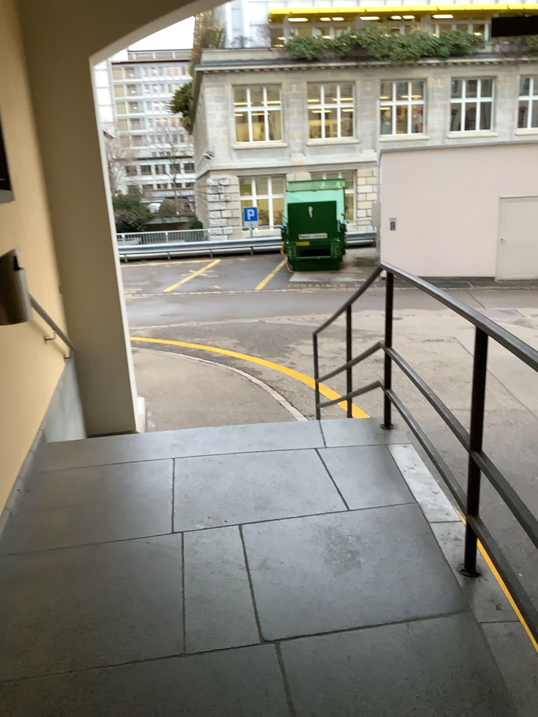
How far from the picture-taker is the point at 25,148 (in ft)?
11.8

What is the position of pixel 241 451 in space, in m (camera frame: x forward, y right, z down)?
(3.22, -0.14, 0.54)

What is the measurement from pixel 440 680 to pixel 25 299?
2264mm

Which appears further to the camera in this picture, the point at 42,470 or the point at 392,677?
the point at 42,470

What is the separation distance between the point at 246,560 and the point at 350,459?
3.23 feet

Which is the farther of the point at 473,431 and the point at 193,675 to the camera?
the point at 473,431

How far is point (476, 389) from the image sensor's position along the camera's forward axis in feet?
6.38

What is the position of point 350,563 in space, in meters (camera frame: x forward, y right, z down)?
(2.24, 0.31, 0.80)

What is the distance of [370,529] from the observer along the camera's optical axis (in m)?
2.45

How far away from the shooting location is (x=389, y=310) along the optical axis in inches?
124

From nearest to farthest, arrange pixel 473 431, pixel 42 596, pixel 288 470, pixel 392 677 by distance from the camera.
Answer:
pixel 392 677 < pixel 473 431 < pixel 42 596 < pixel 288 470

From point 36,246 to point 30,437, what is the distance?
154 cm

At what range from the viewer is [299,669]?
176 cm

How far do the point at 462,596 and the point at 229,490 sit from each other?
45.9 inches

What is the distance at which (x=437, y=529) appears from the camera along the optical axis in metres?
2.41

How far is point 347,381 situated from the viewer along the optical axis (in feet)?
12.3

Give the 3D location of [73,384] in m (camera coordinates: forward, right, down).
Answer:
(4.28, -1.40, 0.24)

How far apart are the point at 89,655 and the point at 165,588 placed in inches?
14.1

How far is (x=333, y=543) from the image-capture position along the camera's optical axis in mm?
2367

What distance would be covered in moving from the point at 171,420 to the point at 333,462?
1.31 m

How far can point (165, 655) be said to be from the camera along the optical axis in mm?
1833

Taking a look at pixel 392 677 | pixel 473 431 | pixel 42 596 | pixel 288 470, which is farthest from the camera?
pixel 288 470

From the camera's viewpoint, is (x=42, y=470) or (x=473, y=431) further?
(x=42, y=470)
